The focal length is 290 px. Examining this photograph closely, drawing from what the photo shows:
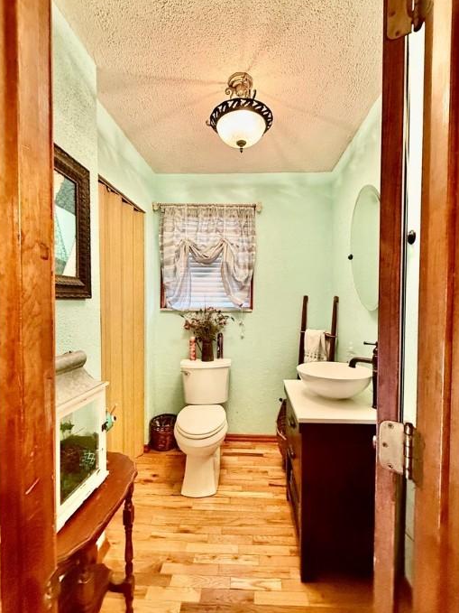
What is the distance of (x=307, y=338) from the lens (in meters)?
2.45

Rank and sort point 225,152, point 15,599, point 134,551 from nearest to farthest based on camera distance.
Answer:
point 15,599 → point 134,551 → point 225,152

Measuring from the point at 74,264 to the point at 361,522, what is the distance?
5.77 ft

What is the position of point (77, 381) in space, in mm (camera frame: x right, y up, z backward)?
(-563, -279, -1087)

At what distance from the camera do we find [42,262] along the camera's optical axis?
1.60 feet

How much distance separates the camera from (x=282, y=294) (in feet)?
8.85

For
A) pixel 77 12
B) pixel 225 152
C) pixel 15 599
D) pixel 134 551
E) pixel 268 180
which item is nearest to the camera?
pixel 15 599

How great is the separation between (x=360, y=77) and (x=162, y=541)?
264cm

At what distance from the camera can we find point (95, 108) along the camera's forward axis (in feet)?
4.70

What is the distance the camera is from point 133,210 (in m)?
2.31

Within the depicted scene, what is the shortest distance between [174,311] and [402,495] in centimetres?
236

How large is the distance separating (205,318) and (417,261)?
2164 mm

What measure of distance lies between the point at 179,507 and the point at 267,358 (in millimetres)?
1348

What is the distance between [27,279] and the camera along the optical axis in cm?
45

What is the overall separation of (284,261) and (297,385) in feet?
4.23

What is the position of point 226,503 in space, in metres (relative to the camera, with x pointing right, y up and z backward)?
(-0.02, -1.28, -1.86)

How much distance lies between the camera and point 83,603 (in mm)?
1025

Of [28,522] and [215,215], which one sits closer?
[28,522]

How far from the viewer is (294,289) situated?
2.69 m

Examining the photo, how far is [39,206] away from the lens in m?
0.47

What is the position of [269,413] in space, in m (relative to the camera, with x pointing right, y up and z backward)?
(0.38, -1.01, -2.68)

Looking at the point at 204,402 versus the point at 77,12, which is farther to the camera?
the point at 204,402

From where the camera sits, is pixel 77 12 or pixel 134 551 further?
pixel 134 551
